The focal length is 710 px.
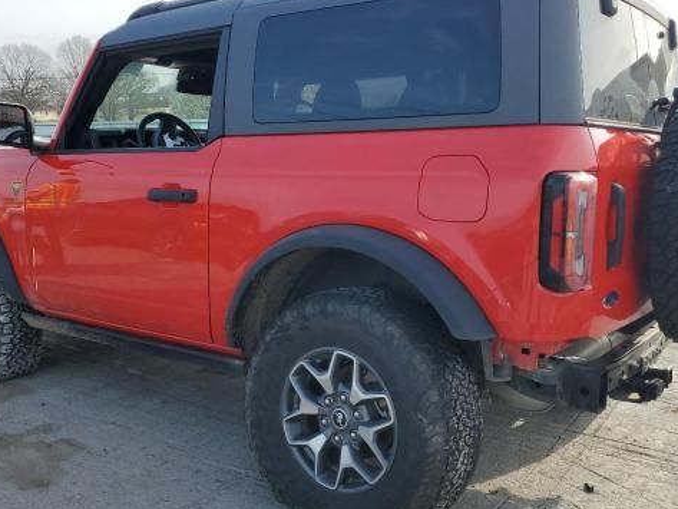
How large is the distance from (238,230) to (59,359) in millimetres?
2660

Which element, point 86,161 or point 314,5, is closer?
point 314,5

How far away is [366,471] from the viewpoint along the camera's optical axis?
104 inches

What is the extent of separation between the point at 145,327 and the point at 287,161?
4.15ft

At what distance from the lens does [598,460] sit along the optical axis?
3321 millimetres

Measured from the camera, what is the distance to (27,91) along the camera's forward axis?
242ft

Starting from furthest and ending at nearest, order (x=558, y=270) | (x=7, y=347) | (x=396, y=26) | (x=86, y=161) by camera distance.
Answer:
(x=7, y=347), (x=86, y=161), (x=396, y=26), (x=558, y=270)

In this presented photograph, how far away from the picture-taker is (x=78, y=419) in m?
3.92

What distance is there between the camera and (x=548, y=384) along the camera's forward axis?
2443mm

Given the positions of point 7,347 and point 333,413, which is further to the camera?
point 7,347

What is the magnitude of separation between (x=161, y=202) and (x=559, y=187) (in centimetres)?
182

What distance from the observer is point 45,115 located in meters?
54.4

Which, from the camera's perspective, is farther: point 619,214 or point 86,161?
point 86,161

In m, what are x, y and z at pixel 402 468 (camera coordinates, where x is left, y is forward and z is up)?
(-0.22, 2.49, -0.75)

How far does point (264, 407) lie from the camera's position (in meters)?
2.83

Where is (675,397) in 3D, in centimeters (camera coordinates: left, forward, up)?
(-194, 405, -83)

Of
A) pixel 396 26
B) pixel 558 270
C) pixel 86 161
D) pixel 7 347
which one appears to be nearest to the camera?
pixel 558 270

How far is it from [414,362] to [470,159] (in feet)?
2.35

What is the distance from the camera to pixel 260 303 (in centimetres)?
306

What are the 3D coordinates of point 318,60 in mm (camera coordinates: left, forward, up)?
(81, 2874, 782)

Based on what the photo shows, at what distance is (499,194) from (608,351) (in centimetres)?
83

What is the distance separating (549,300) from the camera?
89.3 inches

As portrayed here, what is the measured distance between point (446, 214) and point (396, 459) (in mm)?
886
